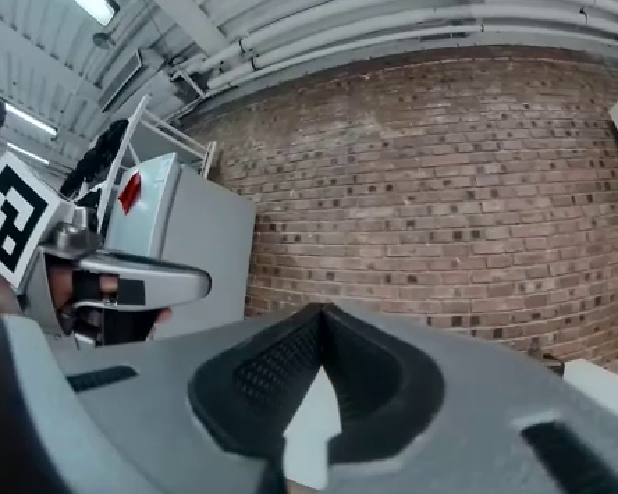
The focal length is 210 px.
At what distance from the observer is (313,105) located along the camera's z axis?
114.1 cm

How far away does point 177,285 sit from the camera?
0.174 meters

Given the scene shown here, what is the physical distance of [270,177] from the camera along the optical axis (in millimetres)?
1200

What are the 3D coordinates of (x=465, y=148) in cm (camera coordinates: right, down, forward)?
(73.3, -42.9, 75.3)

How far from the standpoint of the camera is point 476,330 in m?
0.698

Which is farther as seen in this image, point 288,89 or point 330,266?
point 288,89

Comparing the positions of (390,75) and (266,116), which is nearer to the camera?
(390,75)

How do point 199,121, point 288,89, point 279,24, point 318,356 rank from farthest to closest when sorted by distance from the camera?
point 199,121 → point 288,89 → point 279,24 → point 318,356

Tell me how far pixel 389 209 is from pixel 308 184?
44.6 centimetres

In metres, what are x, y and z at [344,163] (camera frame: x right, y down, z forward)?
(0.182, -0.426, 1.008)

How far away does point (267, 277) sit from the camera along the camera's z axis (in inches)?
44.07

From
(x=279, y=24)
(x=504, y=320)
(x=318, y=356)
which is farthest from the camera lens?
(x=279, y=24)

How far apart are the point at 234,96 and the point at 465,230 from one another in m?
2.007

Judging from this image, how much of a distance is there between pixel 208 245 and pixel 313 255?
0.480 metres

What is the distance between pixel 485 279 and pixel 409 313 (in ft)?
1.106

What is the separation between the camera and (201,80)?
4.361 ft

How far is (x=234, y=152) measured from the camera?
1.378 metres

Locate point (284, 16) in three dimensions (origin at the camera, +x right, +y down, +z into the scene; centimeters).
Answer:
(-21.7, -166.7, 96.8)

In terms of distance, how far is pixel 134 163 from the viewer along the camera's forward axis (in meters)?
0.948

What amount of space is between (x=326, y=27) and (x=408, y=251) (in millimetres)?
1431

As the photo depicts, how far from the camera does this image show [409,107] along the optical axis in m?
0.879

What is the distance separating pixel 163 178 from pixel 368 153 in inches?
35.94

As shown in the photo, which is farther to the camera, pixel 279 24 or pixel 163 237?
pixel 279 24
